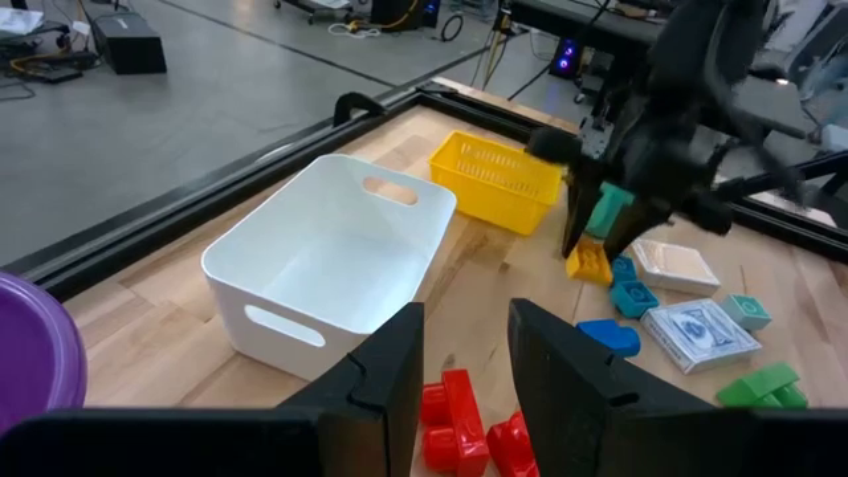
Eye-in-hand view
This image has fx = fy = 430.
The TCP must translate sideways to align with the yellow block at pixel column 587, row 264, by 13.4cm right.
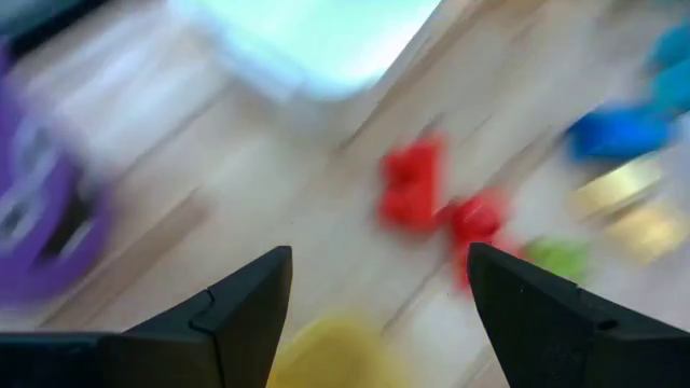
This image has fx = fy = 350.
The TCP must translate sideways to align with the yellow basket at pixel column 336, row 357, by 1.8cm left.
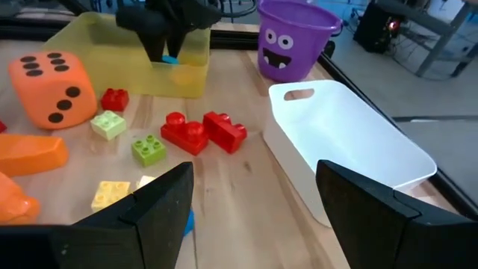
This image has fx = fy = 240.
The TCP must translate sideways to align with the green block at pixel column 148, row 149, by 12.5cm left.
